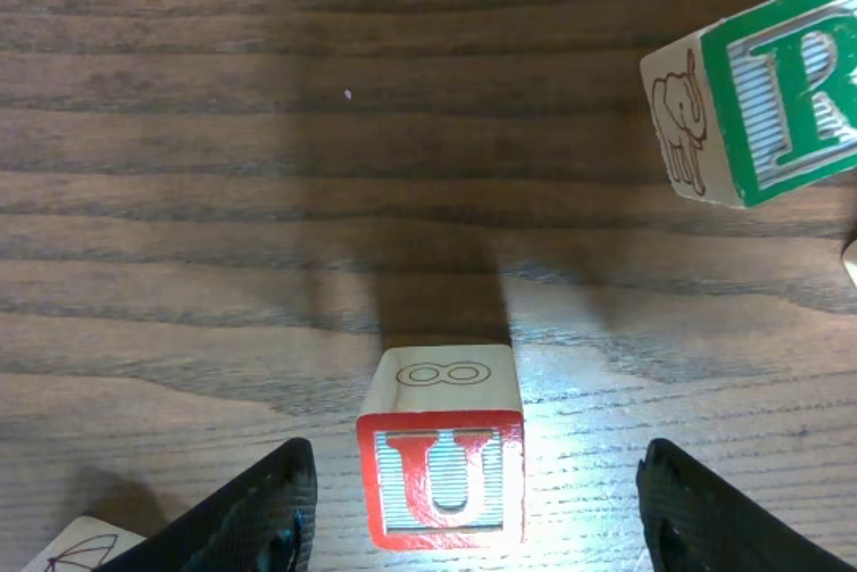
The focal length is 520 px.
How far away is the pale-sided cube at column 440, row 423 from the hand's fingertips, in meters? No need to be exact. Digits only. 0.01
